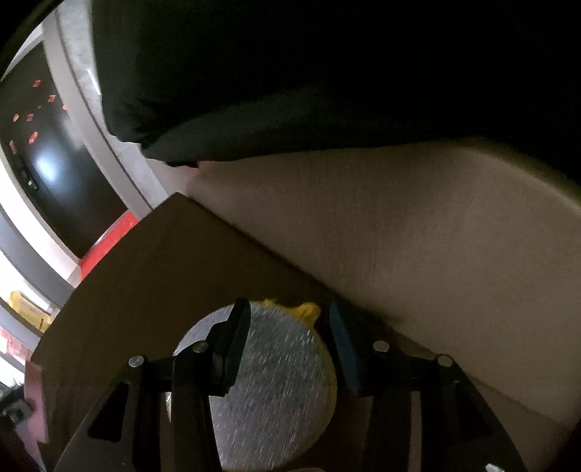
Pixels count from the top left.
When you look at this picture and think about how far things are from the camera, which would you say is nearer, pixel <123, 249> or the beige floor @ <399, 225>?
the beige floor @ <399, 225>
When you look at this picture and think about how far things are from the camera, which would you say is nearer, pixel <305, 348> or pixel <356, 342>?
pixel <356, 342>
When you look at this picture and think about how far things are from the camera, which would you say is nearer, pixel <166, 328> or pixel <309, 366>?
pixel <309, 366>
